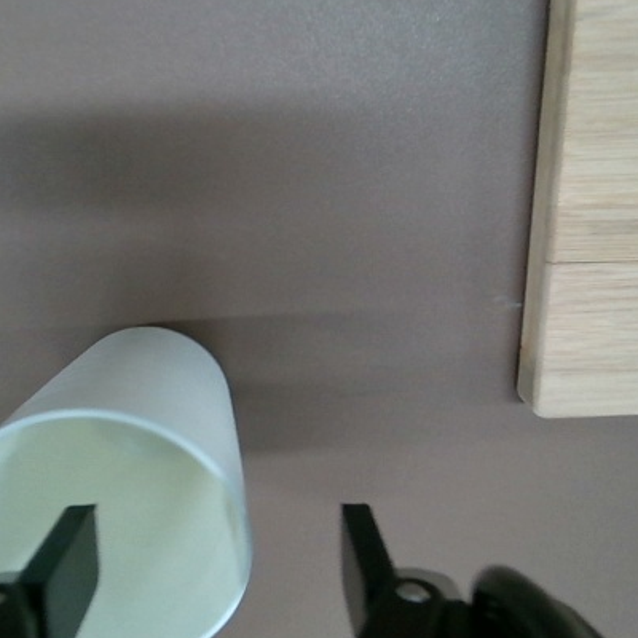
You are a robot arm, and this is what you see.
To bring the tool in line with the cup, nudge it left.
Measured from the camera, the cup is 0.206 m away.
